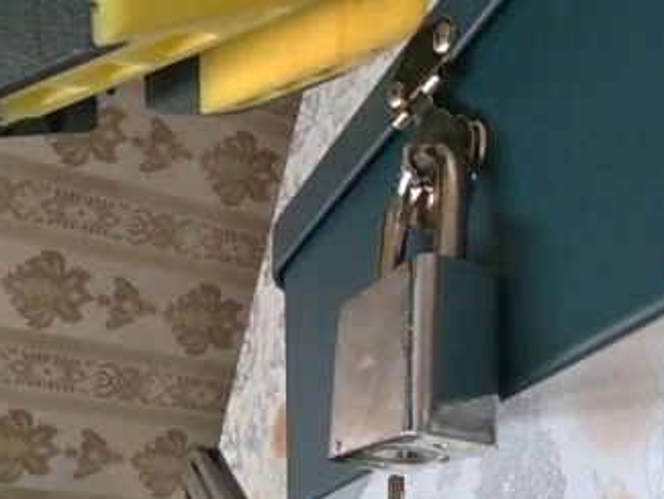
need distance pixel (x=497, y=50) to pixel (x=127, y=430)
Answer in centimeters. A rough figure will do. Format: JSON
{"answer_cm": 67}
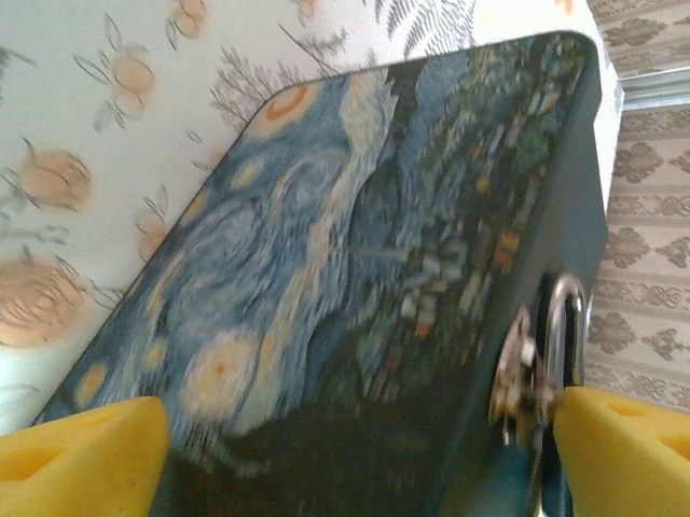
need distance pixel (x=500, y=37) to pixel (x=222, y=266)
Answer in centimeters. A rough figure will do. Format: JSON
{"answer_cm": 32}
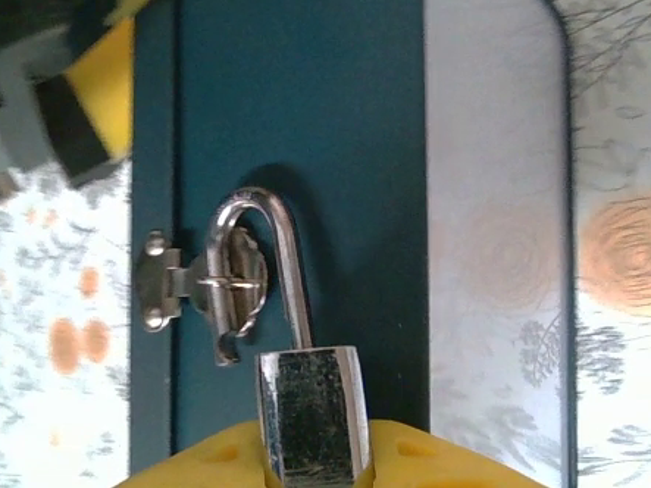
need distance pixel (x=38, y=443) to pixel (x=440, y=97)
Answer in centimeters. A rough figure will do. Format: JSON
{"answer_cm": 43}
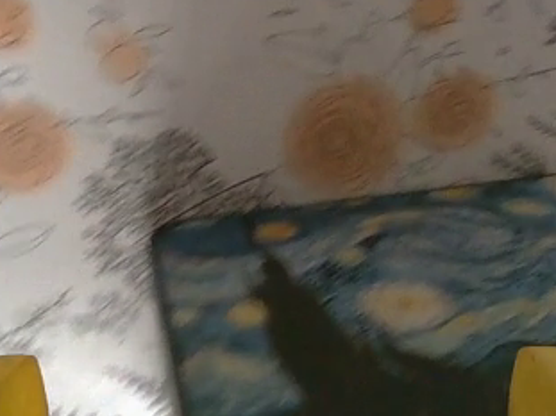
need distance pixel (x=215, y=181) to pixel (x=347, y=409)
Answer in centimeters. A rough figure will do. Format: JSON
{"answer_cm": 10}
